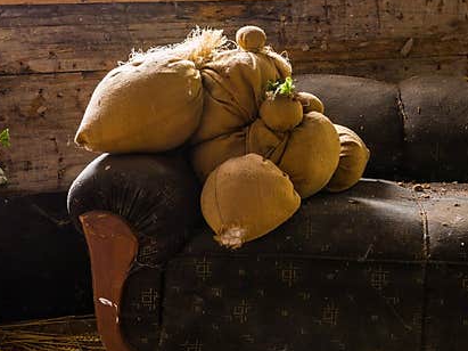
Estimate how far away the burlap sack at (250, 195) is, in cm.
197.2
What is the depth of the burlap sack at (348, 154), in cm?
227.9
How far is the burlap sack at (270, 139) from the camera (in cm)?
210.1
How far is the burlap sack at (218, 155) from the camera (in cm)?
212.7
